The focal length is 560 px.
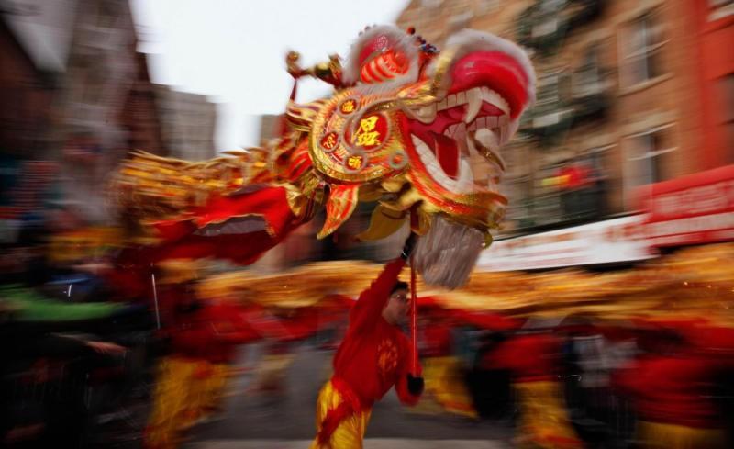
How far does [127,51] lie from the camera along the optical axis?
3.64 meters

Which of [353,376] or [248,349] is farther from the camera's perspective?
[248,349]

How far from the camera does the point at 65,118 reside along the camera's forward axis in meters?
3.20

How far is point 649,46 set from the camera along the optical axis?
7.66 m

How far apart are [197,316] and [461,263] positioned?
2.21 metres

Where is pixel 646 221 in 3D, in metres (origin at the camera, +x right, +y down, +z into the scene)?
(2.21, -0.02, 4.41)

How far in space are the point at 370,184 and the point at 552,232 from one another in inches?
158

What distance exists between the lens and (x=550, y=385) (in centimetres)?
428

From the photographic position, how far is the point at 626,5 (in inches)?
317

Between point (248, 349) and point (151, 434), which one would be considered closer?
point (151, 434)

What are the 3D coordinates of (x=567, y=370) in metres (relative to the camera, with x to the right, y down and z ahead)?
(1.65, 1.20, 4.59)

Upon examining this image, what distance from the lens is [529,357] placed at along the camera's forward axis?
13.7 feet

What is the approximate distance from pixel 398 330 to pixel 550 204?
477 cm

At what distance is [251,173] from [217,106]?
488cm

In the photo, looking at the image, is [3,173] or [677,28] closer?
[3,173]

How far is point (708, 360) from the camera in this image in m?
2.92

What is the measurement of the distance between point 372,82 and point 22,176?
193cm

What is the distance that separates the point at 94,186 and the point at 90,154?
21cm

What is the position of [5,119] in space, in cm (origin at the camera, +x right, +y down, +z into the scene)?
(-200, -58, 309)

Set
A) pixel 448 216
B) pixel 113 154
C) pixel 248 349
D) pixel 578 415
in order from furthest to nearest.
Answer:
pixel 248 349
pixel 578 415
pixel 113 154
pixel 448 216

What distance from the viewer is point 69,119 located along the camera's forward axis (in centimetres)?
320

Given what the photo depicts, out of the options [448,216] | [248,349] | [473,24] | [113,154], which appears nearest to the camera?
[448,216]

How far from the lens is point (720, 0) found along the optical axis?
6.09 m
